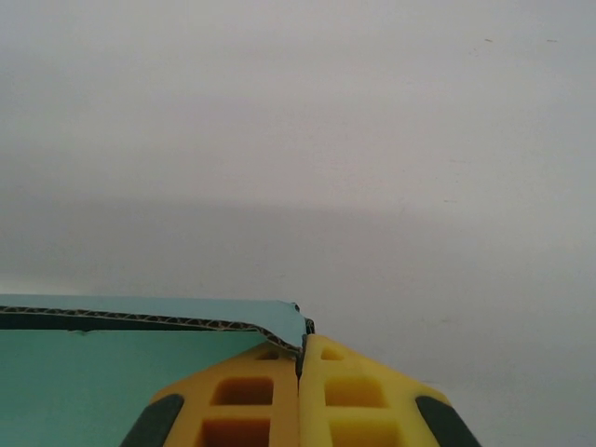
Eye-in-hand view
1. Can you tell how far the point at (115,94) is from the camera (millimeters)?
293 mm
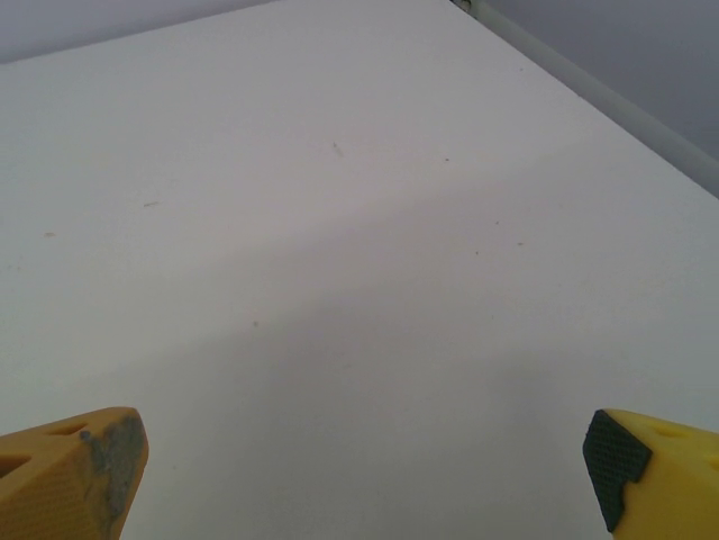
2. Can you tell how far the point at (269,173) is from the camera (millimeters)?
247 mm
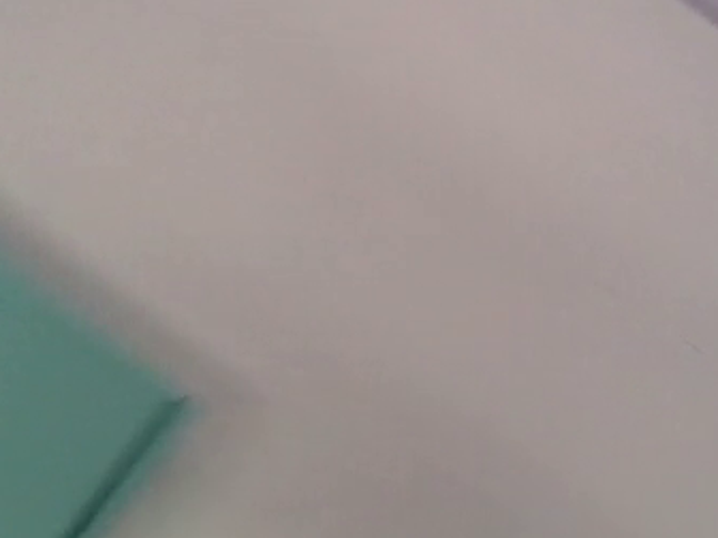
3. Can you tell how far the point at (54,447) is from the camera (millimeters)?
278 mm
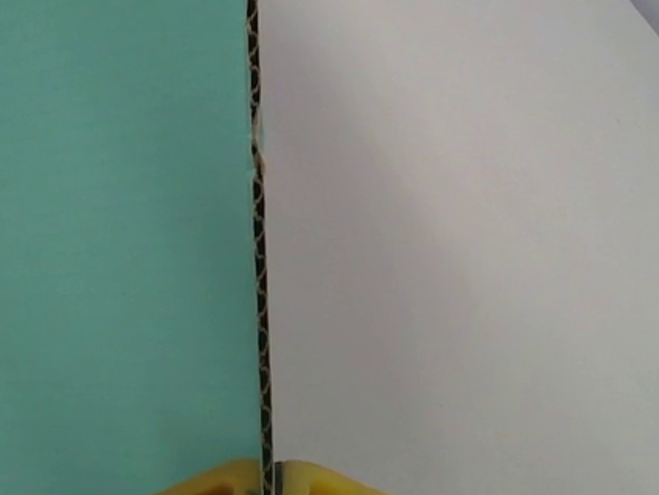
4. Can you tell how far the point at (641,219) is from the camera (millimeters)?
353 mm
